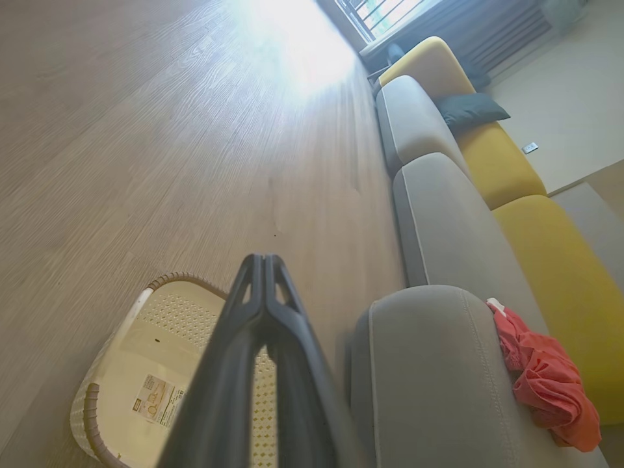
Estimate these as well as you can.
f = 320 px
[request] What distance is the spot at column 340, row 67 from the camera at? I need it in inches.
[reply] 93.3 in or so.
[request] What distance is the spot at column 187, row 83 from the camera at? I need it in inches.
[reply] 33.8 in or so.
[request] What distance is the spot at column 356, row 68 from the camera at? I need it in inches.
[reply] 112.8 in or so.
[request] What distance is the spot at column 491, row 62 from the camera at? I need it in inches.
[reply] 131.2 in or so.
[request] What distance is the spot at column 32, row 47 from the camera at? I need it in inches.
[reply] 20.7 in or so.
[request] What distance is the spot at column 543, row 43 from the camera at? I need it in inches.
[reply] 121.9 in or so.
